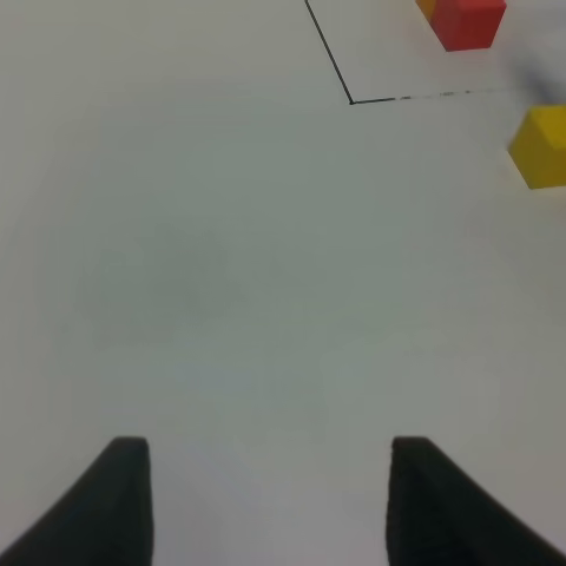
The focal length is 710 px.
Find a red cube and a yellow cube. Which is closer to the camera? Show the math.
Red cube: pixel (465, 24), depth: about 57.8 cm
Yellow cube: pixel (555, 147), depth: about 47.5 cm
Depths: 47.5 < 57.8
Closer to the camera: yellow cube
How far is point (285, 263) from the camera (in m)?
0.438
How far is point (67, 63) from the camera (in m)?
0.547
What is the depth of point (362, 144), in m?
0.513
